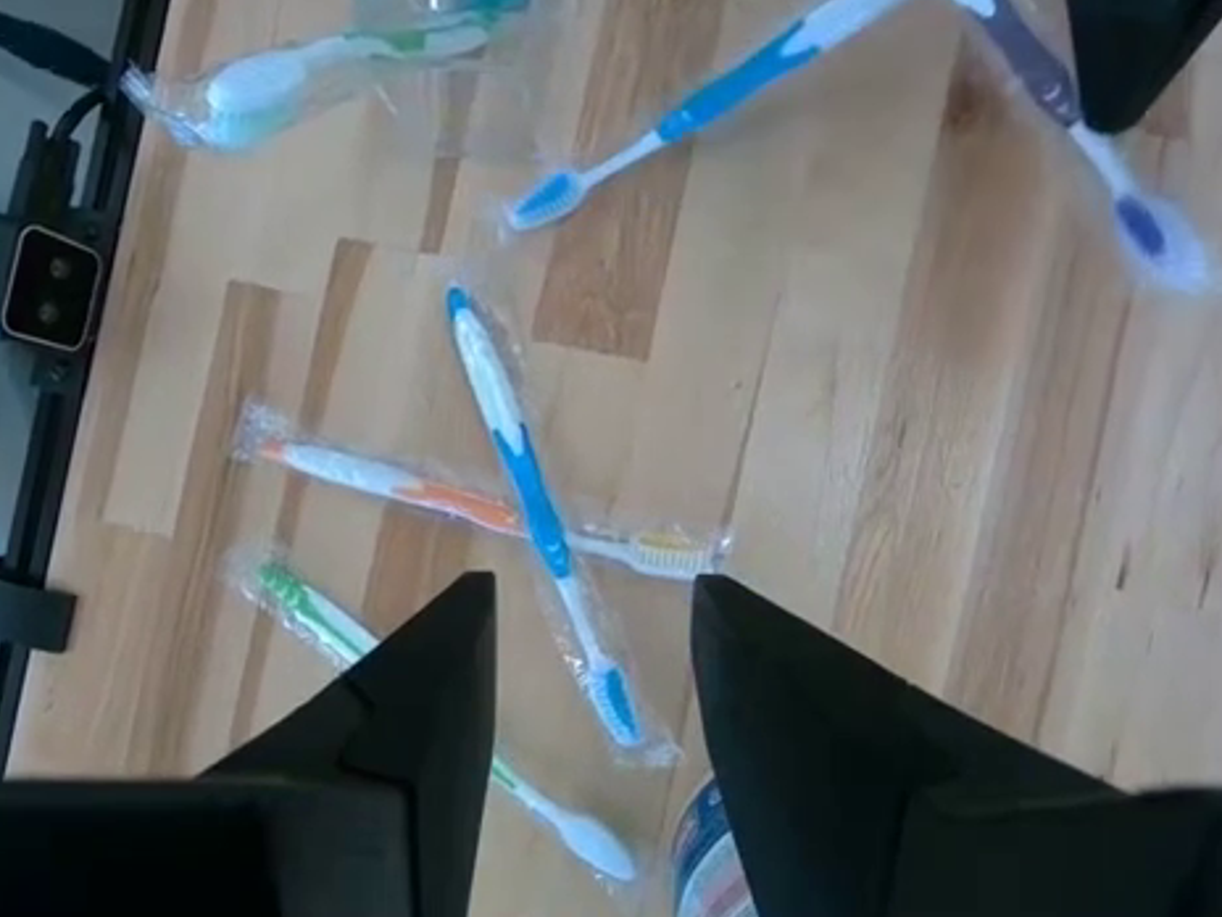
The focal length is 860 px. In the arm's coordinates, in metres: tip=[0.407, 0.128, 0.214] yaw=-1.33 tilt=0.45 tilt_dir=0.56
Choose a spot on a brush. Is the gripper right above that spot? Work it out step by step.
Brush: pixel (317, 617)
Where the gripper would land: (627, 548)
Offset right in the picture ≈ -0.124 m
Offset up in the picture ≈ -0.028 m
Picture right, in the arm's axes = (cos(yaw), sin(yaw)) = (cos(-1.33), sin(-1.33)) = (0.238, -0.971)
Picture up, in the arm's axes = (-sin(yaw), cos(yaw)) = (0.971, 0.238)
Move = offset right × picture right + offset up × picture up = -0.124 × (0.238, -0.971) + (-0.028) × (0.971, 0.238) = (-0.057, 0.114) m
New position = tip + move = (0.407, 0.128) + (-0.057, 0.114) = (0.350, 0.242) m
Length of the move = √((-0.057)² + 0.114²) = 0.127 m
Lined up (within 0.02 m)? 0.127 ≥ 0.02, so no
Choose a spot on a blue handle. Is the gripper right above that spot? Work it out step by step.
Blue handle: pixel (767, 64)
Where the gripper would land: (627, 548)
Offset right in the picture ≈ 0.053 m
Offset up in the picture ≈ 0.178 m
Picture right, in the arm's axes = (cos(yaw), sin(yaw)) = (cos(-1.33), sin(-1.33)) = (0.238, -0.971)
Picture up, in the arm's axes = (-sin(yaw), cos(yaw)) = (0.971, 0.238)
Move = offset right × picture right + offset up × picture up = 0.053 × (0.238, -0.971) + 0.178 × (0.971, 0.238) = (0.185, -0.009) m
New position = tip + move = (0.407, 0.128) + (0.185, -0.009) = (0.592, 0.119) m
Length of the move = √(0.185² + (-0.009)²) = 0.185 m
Lined up (within 0.02 m)? 0.185 ≥ 0.02, so no
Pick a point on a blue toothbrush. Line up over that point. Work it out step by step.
Blue toothbrush: pixel (488, 375)
Where the gripper would land: (627, 548)
Offset right in the picture ≈ -0.053 m
Offset up in the picture ≈ 0.066 m
Picture right, in the arm's axes = (cos(yaw), sin(yaw)) = (cos(-1.33), sin(-1.33)) = (0.238, -0.971)
Picture up, in the arm's axes = (-sin(yaw), cos(yaw)) = (0.971, 0.238)
Move = offset right × picture right + offset up × picture up = -0.053 × (0.238, -0.971) + 0.066 × (0.971, 0.238) = (0.051, 0.067) m
New position = tip + move = (0.407, 0.128) + (0.051, 0.067) = (0.458, 0.195) m
Length of the move = √(0.051² + 0.067²) = 0.084 m
Lined up before moving (within 0.02 m)? 0.084 ≥ 0.02, so no
